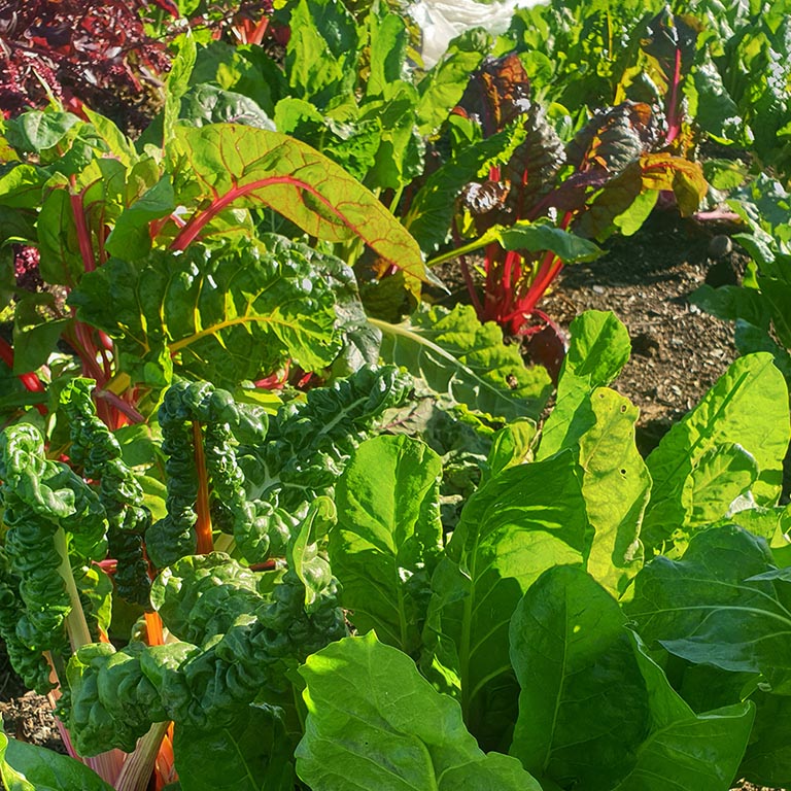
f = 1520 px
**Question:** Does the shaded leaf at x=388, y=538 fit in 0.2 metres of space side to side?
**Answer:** yes

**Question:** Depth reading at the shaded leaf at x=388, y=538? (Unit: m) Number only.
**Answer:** 1.30

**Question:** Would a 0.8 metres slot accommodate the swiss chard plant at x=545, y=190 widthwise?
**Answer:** yes

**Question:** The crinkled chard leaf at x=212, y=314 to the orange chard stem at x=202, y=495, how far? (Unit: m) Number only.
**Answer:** 0.40

